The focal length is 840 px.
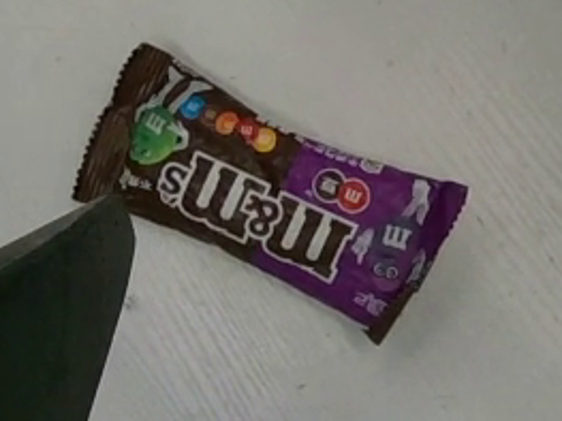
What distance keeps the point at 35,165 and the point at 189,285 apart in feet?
0.246

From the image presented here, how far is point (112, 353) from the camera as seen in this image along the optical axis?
0.323m

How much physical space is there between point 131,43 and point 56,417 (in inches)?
8.73

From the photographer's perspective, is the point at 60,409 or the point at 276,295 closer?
the point at 60,409

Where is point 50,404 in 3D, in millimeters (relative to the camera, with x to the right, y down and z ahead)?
(-31, 26, 123)

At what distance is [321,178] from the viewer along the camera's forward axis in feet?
0.955

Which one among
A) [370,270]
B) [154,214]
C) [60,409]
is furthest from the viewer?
[154,214]

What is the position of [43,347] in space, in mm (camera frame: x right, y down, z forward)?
(-32, 18, 120)

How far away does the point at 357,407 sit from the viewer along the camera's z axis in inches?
12.11

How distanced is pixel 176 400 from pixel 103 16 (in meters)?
0.147

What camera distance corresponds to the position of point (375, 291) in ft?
0.952

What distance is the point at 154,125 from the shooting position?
306 mm

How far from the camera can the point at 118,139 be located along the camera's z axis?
1.024ft

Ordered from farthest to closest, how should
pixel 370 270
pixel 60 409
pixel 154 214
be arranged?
pixel 154 214 → pixel 370 270 → pixel 60 409

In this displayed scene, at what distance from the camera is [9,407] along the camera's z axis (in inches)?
4.33

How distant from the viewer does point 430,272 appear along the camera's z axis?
11.97 inches

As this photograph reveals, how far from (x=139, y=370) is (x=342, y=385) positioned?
75 mm

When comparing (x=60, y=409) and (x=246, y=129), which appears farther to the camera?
(x=246, y=129)

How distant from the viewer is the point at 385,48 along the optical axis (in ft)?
1.013

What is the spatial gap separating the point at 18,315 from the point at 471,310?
217 millimetres

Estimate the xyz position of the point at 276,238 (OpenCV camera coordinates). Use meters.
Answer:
(-0.001, 0.009, 0.295)
